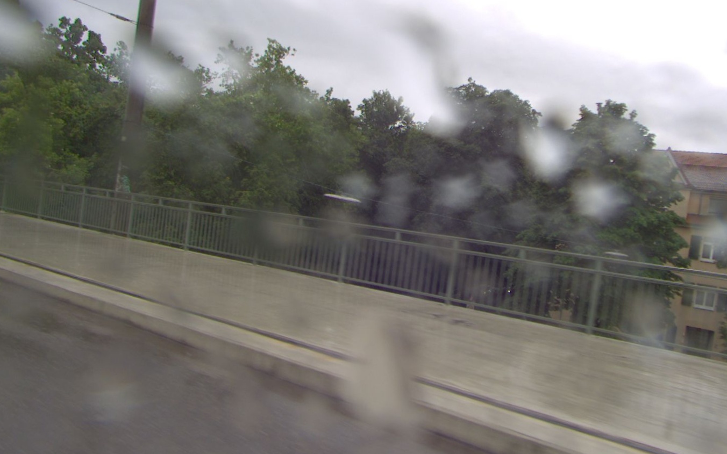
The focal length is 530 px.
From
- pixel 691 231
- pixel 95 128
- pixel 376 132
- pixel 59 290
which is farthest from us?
pixel 376 132

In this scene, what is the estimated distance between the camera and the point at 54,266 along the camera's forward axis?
29.6 ft

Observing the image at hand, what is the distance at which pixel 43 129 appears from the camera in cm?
2446

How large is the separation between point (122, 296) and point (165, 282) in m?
1.33

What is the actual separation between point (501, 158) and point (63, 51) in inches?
1257

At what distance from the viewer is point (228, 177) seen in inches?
1140

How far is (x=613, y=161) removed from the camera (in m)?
29.9

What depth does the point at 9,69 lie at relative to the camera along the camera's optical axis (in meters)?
29.6

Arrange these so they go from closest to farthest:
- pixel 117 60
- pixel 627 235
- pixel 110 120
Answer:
1. pixel 627 235
2. pixel 110 120
3. pixel 117 60

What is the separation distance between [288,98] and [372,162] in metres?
9.54

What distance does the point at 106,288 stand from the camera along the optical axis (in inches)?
297

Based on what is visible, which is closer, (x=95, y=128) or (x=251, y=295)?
(x=251, y=295)

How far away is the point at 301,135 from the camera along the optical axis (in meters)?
29.7

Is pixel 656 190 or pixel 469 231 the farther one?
pixel 469 231

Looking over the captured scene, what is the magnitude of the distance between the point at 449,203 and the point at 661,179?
14143 mm

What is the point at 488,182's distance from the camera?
117ft

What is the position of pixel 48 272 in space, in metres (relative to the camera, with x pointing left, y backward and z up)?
(4.71, -8.47, -0.66)

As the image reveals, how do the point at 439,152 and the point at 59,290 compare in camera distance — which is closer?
the point at 59,290

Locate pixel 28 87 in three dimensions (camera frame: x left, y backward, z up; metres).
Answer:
(18.09, -30.68, 7.31)

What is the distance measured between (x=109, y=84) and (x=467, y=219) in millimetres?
23670

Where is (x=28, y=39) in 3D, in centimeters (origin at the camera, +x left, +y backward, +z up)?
(1765, -2997, 960)

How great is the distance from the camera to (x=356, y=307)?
8.12 metres

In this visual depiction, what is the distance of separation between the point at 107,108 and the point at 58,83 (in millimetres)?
9331
